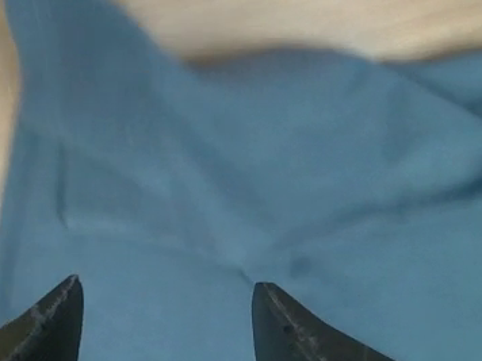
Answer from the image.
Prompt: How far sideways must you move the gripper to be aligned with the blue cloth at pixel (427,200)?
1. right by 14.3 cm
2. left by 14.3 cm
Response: 1

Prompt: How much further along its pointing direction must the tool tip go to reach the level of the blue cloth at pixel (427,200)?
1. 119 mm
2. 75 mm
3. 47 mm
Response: 1

